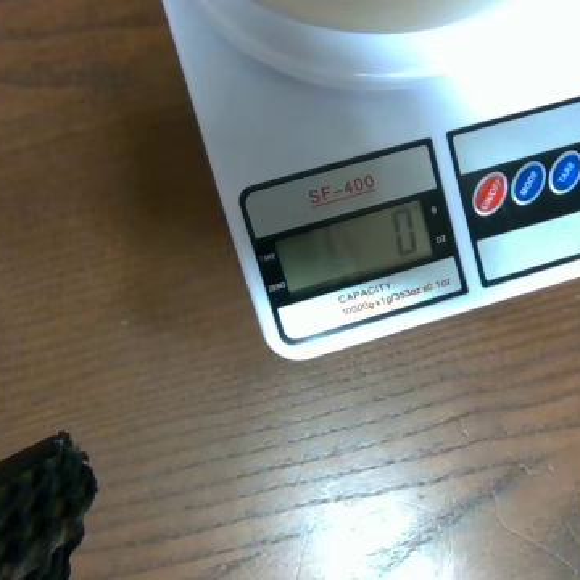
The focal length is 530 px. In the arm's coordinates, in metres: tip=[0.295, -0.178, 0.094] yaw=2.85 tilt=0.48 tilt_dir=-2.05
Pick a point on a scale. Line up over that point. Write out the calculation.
Scale: pixel (430, 153)
Where the gripper would land: (315, 384)
Offset right in the image ~ 0.038 m
Offset up in the image ~ 0.082 m
Image right, in the arm's axes = (cos(yaw), sin(yaw)) = (cos(2.85), sin(2.85)) = (-0.958, 0.287)
Image up, in the arm's axes = (-sin(yaw), cos(yaw)) = (-0.287, -0.958)
Move = offset right * image right + offset up * image up = 0.038 * (-0.958, 0.287) + 0.082 * (-0.287, -0.958) = (-0.060, -0.068) m
Target = tip + move = (0.295, -0.178) + (-0.060, -0.068) = (0.235, -0.246) m
Distance to move = sqrt((-0.060)**2 + (-0.068)**2) = 0.091 m
Already lined up (within 0.02 m)? 0.091 >= 0.02, so no
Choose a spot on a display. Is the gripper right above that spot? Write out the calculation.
Display: pixel (352, 248)
Where the gripper would land: (315, 384)
Offset right in the image ~ 0.011 m
Offset up in the image ~ 0.049 m
Image right, in the arm's axes = (cos(yaw), sin(yaw)) = (cos(2.85), sin(2.85)) = (-0.958, 0.287)
Image up, in the arm's axes = (-sin(yaw), cos(yaw)) = (-0.287, -0.958)
Move = offset right * image right + offset up * image up = 0.011 * (-0.958, 0.287) + 0.049 * (-0.287, -0.958) = (-0.025, -0.044) m
Target = tip + move = (0.295, -0.178) + (-0.025, -0.044) = (0.270, -0.222) m
Distance to move = sqrt((-0.025)**2 + (-0.044)**2) = 0.051 m
Lined up (within 0.02 m)? 0.051 >= 0.02, so no
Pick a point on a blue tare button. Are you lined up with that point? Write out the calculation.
Blue tare button: pixel (527, 184)
Where the gripper would land: (315, 384)
Offset right in the image ~ 0.073 m
Offset up in the image ~ 0.073 m
Image right, in the arm's axes = (cos(yaw), sin(yaw)) = (cos(2.85), sin(2.85)) = (-0.958, 0.287)
Image up, in the arm's axes = (-sin(yaw), cos(yaw)) = (-0.287, -0.958)
Move = offset right * image right + offset up * image up = 0.073 * (-0.958, 0.287) + 0.073 * (-0.287, -0.958) = (-0.091, -0.049) m
Target = tip + move = (0.295, -0.178) + (-0.091, -0.049) = (0.204, -0.227) m
Distance to move = sqrt((-0.091)**2 + (-0.049)**2) = 0.103 m
Lined up (within 0.02 m)? 0.103 >= 0.02, so no
